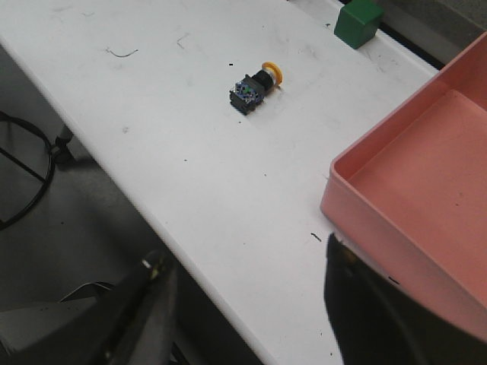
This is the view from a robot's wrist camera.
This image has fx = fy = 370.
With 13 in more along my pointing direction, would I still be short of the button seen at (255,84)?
yes
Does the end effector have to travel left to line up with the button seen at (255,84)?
no
